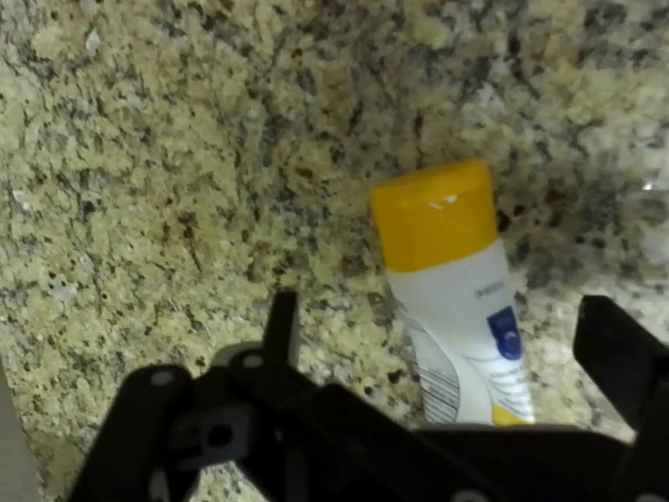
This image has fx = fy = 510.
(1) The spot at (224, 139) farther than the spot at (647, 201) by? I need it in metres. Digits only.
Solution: 0.05
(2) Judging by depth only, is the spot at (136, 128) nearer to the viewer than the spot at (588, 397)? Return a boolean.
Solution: False
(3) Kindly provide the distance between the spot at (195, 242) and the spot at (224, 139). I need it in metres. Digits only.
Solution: 0.05
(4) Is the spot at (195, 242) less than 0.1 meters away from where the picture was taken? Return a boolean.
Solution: False
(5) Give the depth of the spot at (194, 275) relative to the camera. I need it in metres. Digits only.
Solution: 0.24
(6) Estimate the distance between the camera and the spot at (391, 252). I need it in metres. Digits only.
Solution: 0.16
